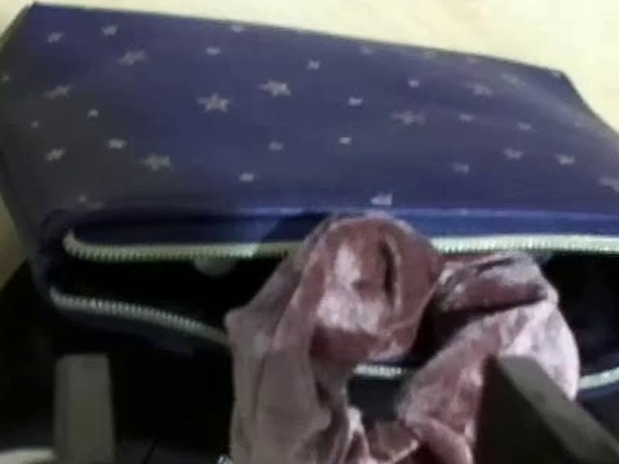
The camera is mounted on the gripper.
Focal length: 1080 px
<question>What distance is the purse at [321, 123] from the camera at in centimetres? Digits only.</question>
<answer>27.8</answer>
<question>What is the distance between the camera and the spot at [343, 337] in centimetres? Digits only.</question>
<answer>21.7</answer>
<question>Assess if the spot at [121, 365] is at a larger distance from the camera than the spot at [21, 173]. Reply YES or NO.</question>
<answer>YES</answer>
